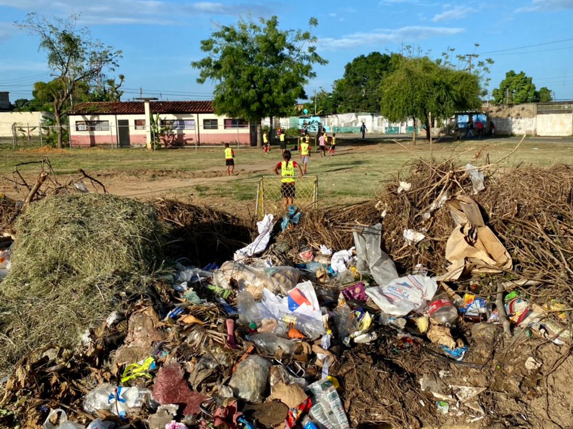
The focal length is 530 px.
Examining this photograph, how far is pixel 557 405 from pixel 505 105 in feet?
143

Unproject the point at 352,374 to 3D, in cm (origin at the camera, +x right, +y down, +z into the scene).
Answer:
(46, 111, 366)

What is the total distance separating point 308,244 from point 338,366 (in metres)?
2.55

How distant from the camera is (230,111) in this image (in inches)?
1082

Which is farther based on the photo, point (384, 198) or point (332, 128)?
point (332, 128)

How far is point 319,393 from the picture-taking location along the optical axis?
3.43m

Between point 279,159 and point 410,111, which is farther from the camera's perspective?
point 410,111

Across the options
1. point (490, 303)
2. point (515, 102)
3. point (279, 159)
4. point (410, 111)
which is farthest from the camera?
point (515, 102)

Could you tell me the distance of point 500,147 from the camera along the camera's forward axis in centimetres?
2409

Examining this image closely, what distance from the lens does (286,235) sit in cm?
632

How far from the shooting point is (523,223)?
4918 mm

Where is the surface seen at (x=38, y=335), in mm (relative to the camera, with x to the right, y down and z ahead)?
(-1885, 923, 4104)

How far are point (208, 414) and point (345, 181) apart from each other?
10.3 m

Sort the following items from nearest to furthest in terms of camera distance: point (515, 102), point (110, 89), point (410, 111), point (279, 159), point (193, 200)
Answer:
point (193, 200) → point (279, 159) → point (410, 111) → point (110, 89) → point (515, 102)

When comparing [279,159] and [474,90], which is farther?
[474,90]

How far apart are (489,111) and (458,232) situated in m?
42.7

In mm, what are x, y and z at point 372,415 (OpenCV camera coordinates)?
(555, 1299, 3416)

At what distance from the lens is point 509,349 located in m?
3.96

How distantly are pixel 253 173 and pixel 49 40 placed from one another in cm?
2176

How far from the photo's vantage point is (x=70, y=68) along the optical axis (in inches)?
1249

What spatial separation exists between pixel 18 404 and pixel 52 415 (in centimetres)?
32

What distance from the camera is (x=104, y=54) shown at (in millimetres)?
32977

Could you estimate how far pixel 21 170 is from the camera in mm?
17119
